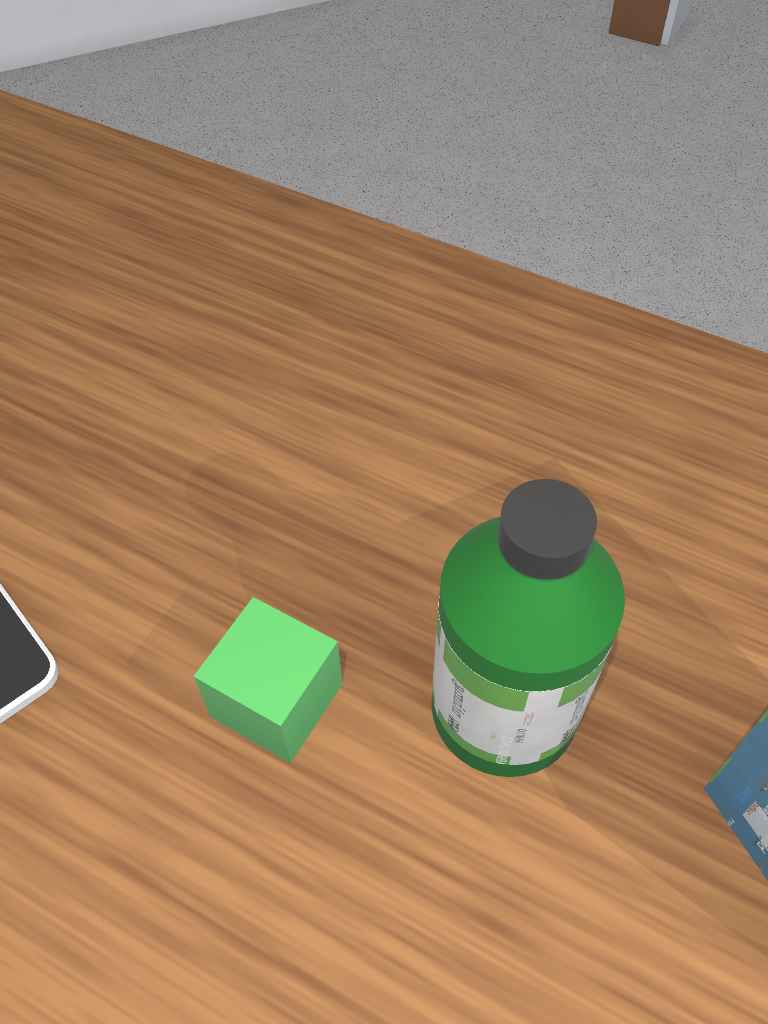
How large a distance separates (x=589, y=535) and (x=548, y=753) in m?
0.130

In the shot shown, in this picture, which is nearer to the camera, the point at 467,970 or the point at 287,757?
the point at 467,970

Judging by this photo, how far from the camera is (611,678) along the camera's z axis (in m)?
0.425

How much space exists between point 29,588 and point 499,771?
238mm

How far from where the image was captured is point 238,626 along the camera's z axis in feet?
1.294

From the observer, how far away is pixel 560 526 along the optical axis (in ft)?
0.967

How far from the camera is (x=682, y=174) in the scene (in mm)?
2072

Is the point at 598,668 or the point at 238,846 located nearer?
the point at 598,668

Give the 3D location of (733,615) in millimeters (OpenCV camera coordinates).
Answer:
(163, 48, 442)

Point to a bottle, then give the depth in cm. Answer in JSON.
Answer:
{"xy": [523, 630], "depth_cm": 31.0}

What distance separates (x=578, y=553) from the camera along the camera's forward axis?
290 mm

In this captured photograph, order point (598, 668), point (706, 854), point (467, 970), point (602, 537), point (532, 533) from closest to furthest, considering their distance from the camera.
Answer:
point (532, 533) → point (598, 668) → point (467, 970) → point (706, 854) → point (602, 537)

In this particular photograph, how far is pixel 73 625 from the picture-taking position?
443mm

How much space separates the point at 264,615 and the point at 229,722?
0.166 ft

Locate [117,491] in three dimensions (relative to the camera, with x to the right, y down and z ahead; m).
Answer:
(-0.137, -0.011, 0.487)

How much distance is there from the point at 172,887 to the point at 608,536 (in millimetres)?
255

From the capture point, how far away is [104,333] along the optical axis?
552 mm

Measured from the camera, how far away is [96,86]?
2.290m
